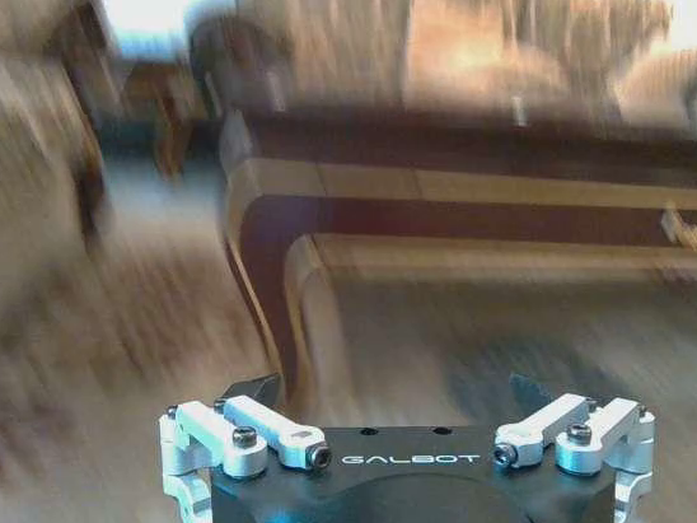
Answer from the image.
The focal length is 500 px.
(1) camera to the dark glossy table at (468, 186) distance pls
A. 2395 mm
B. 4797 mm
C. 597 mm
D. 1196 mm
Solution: C
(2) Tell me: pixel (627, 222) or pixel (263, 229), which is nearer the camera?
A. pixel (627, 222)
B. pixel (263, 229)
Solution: B
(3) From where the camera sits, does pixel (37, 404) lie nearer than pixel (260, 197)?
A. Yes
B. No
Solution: B
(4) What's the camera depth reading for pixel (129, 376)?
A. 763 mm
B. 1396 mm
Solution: A
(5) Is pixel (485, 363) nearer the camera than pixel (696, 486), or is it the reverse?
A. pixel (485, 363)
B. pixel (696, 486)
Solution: B
